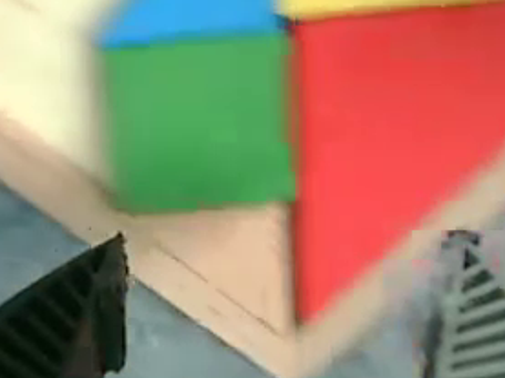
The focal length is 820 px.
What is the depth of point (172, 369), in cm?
19.7
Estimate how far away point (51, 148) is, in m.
0.174
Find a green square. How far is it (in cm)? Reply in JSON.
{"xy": [195, 110], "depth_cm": 15.9}
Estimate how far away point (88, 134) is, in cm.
17.2
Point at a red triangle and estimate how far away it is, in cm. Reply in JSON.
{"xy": [411, 97], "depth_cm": 15.6}
